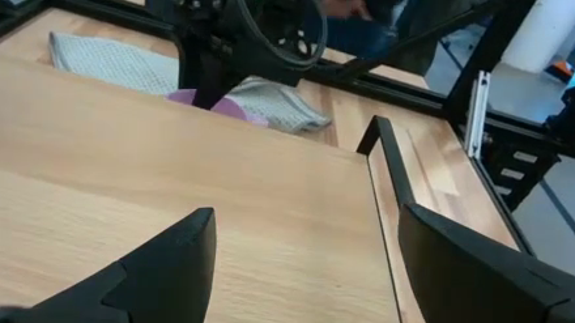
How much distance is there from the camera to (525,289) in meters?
0.065

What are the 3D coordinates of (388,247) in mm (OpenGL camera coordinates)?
(57, -49, -246)

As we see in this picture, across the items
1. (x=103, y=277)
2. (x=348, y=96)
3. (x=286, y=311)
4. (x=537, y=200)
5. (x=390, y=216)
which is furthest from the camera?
(x=537, y=200)

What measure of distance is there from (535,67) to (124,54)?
4.742 m

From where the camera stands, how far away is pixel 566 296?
0.063 m

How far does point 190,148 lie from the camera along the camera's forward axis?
258 mm

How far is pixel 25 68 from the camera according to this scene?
0.270 metres

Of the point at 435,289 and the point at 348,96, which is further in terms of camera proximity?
the point at 348,96

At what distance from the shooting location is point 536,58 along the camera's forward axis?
14.182 ft

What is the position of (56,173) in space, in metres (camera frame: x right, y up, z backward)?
(-0.117, -0.006, -0.209)

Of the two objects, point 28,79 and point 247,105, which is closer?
point 28,79

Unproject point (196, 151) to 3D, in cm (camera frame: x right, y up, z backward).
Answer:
(-5.6, 0.6, -25.8)

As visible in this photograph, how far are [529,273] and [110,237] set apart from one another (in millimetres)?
170

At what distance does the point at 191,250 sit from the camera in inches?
3.23

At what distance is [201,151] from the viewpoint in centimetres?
26.0

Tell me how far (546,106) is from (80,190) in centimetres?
439.3

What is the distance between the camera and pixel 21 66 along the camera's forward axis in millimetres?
271

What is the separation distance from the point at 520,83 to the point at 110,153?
468.5 cm

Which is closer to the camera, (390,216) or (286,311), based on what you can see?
(286,311)

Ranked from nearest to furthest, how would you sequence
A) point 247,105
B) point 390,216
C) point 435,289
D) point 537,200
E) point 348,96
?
point 435,289, point 390,216, point 247,105, point 348,96, point 537,200

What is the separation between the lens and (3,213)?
7.11 inches

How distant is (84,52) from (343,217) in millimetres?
487

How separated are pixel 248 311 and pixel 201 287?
3.97 inches
